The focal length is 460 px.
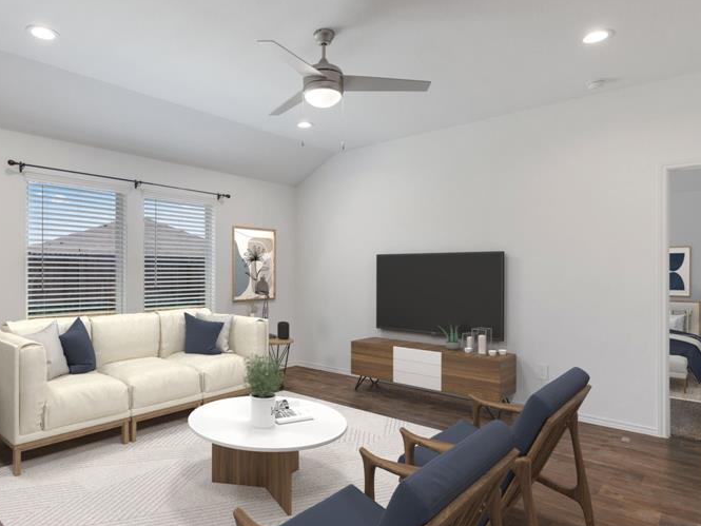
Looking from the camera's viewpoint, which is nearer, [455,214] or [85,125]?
[85,125]

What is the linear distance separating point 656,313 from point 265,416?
11.0ft

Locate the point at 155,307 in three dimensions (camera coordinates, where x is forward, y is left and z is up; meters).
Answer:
(4.86, 2.19, -0.50)

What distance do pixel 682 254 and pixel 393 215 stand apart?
15.2 feet

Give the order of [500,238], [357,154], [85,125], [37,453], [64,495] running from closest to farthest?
[64,495] → [37,453] → [85,125] → [500,238] → [357,154]

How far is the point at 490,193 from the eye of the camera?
495 cm

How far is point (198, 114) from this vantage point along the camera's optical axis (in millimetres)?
4398

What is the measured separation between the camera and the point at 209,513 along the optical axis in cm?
245

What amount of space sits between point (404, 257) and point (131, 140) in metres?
3.20

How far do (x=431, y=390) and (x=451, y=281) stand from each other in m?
1.17

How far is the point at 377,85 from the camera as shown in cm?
279

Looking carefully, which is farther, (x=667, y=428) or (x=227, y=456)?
(x=667, y=428)

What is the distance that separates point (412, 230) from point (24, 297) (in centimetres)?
404

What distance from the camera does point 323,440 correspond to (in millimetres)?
2562

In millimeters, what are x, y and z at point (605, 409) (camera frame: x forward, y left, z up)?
(4324, -2182, -1285)

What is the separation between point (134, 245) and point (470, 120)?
3.75m

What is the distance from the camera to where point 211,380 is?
4.00m

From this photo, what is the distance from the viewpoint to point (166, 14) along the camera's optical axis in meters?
2.64

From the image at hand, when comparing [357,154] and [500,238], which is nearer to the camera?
[500,238]

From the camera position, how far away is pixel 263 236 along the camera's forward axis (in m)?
6.04

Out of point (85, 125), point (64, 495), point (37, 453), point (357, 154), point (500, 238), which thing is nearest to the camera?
point (64, 495)

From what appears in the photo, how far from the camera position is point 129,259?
4523 mm

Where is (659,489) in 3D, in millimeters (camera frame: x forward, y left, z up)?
(3093, -1871, -1403)
